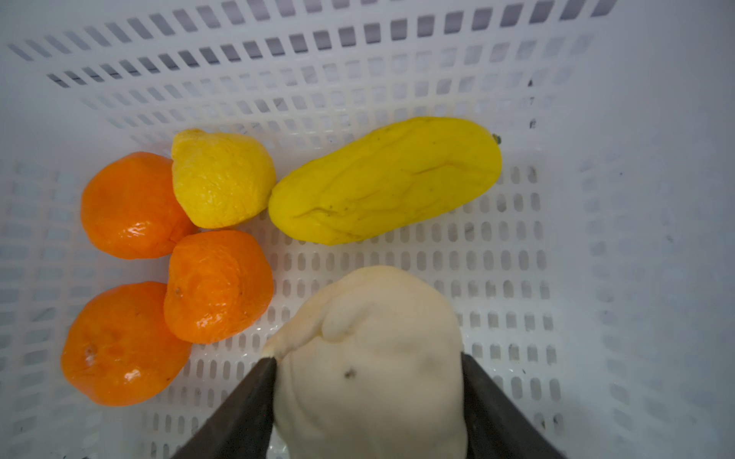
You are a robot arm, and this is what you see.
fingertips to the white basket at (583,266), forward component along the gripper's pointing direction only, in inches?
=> 2.0in.
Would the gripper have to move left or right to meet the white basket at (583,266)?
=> Right.
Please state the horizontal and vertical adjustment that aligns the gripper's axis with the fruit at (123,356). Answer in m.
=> 0.120m to the left and 0.028m down.
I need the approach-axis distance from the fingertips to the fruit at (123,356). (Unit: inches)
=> 1.1in.
